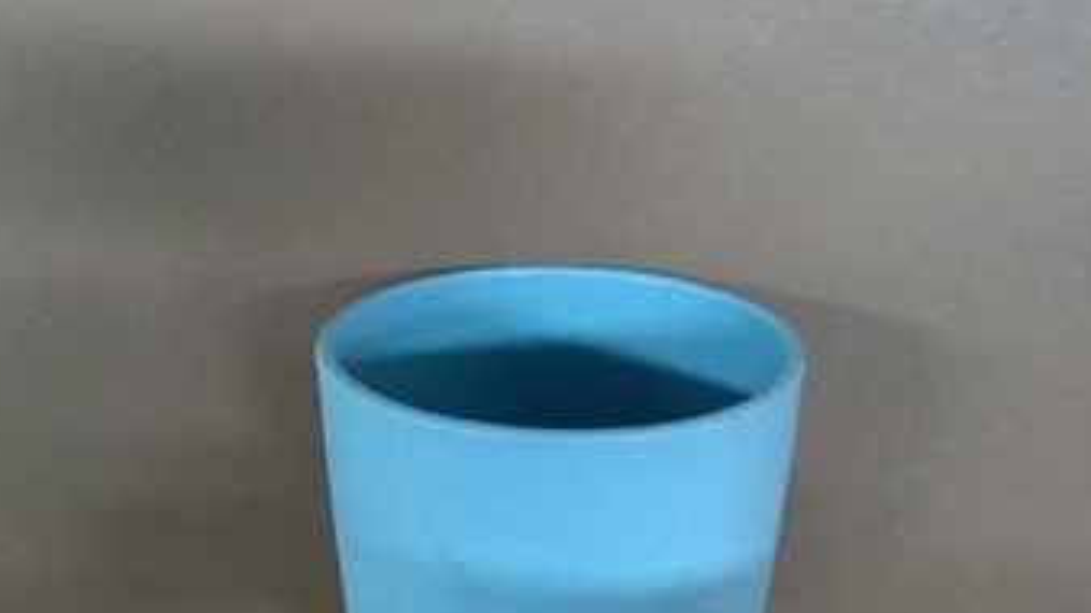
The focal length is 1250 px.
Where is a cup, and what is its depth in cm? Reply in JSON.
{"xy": [556, 440], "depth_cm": 19.3}
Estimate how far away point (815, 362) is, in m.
0.238
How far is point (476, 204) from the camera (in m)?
0.233
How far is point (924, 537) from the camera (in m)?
0.246
